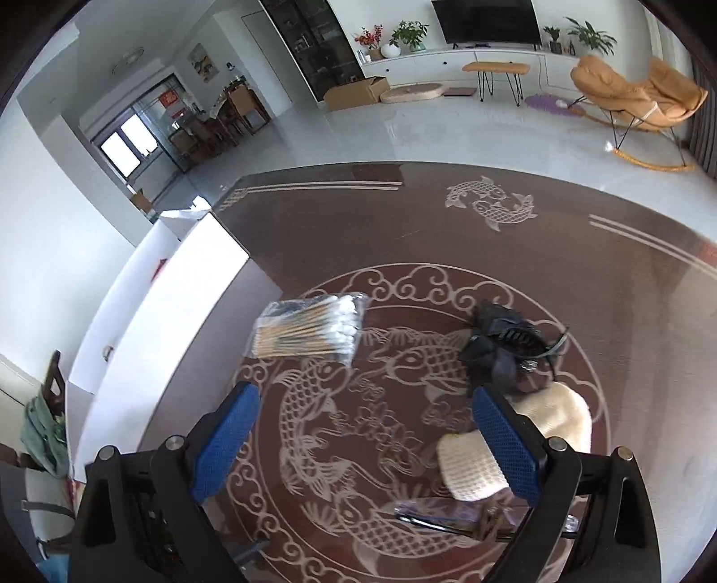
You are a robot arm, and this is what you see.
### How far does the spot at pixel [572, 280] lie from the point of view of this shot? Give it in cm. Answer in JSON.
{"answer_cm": 18.5}

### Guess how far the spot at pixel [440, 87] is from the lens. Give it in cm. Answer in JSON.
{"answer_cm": 172.6}

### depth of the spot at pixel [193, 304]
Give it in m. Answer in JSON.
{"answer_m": 0.312}

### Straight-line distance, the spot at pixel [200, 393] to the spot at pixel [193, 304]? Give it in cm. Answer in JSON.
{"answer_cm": 11.7}

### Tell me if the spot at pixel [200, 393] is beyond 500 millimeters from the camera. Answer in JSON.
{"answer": false}

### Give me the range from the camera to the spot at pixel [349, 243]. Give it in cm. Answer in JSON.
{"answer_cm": 30.3}

